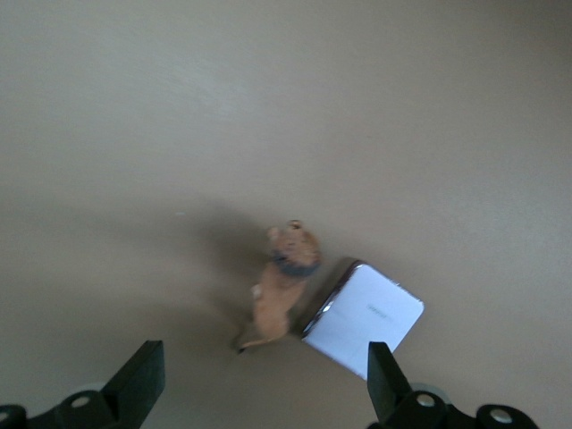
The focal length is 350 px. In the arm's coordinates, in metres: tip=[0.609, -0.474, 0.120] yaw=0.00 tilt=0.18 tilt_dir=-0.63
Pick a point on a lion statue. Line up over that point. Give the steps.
Lion statue: at (286, 281)
Going straight down, the gripper lands at: (253, 263)
Gap right in the image ~ 0.020 m
Gap up in the image ~ 0.003 m
Image right, in the arm's axes = (cos(yaw), sin(yaw)) = (cos(0.00), sin(0.00)) = (1.000, 0.000)
Image up, in the arm's axes = (-sin(yaw), cos(yaw)) = (0.000, 1.000)
Move = gap right * image right + gap up * image up = 0.020 * (1.000, 0.000) + 0.003 * (0.000, 1.000) = (0.020, 0.003) m
New position = tip + move = (0.609, -0.474) + (0.020, 0.003) = (0.629, -0.471) m
Length of the move = sqrt(0.020**2 + 0.003**2) = 0.02022 m
Lined up before moving (within 0.02 m)? 0.02022 >= 0.02, so no
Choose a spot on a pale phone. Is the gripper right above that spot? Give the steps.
Pale phone: at (365, 315)
Going straight down, the gripper lands at: (253, 263)
Gap right in the image ~ 0.093 m
Gap up in the image ~ -0.048 m
Image right, in the arm's axes = (cos(yaw), sin(yaw)) = (cos(0.00), sin(0.00)) = (1.000, 0.000)
Image up, in the arm's axes = (-sin(yaw), cos(yaw)) = (0.000, 1.000)
Move = gap right * image right + gap up * image up = 0.093 * (1.000, 0.000) + (-0.048) * (0.000, 1.000) = (0.093, -0.048) m
New position = tip + move = (0.609, -0.474) + (0.093, -0.048) = (0.702, -0.522) m
Length of the move = sqrt(0.093**2 + (-0.048)**2) = 0.105 m
Lined up (within 0.02 m)? 0.105 >= 0.02, so no
